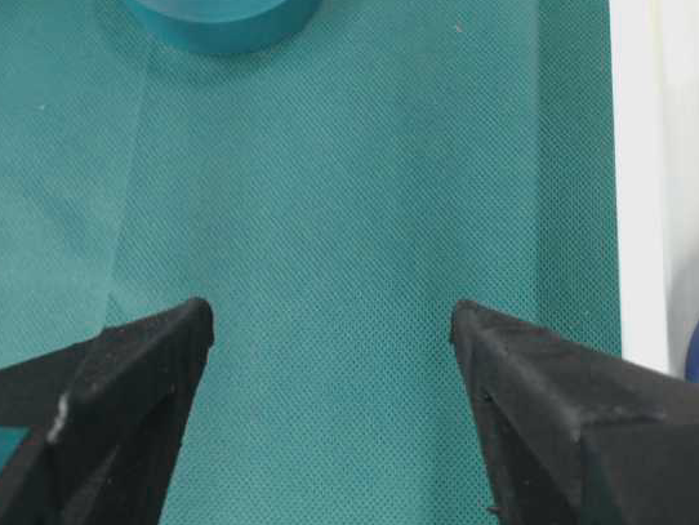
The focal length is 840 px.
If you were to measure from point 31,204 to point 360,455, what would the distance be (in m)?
0.124

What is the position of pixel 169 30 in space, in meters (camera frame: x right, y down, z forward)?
(-0.055, -0.071, 0.260)

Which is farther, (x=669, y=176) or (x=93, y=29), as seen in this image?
(x=93, y=29)

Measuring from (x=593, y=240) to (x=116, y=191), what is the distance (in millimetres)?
144

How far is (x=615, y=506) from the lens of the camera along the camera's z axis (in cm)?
8.3

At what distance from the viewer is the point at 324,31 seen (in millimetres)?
272

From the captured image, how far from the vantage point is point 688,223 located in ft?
0.812

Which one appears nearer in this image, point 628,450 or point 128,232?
point 628,450

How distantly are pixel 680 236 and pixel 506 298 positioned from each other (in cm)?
5.5

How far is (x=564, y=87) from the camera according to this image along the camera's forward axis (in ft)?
0.867

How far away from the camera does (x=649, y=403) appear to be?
0.313 ft

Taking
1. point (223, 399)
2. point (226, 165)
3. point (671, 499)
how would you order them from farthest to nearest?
point (226, 165) > point (223, 399) > point (671, 499)

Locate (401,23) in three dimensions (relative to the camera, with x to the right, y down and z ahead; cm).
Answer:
(1.7, -7.7, 27.2)

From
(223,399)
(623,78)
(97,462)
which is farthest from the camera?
(223,399)

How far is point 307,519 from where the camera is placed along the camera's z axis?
0.737ft

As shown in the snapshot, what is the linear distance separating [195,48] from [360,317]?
0.101 m

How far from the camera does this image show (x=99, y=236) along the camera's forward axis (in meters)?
0.250

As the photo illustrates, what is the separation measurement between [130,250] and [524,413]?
16.4cm

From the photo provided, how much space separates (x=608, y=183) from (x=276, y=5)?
0.113 m

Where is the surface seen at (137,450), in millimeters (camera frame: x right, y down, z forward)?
(-32, 29, 126)

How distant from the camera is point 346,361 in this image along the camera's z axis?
238mm

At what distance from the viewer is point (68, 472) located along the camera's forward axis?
9.1 centimetres
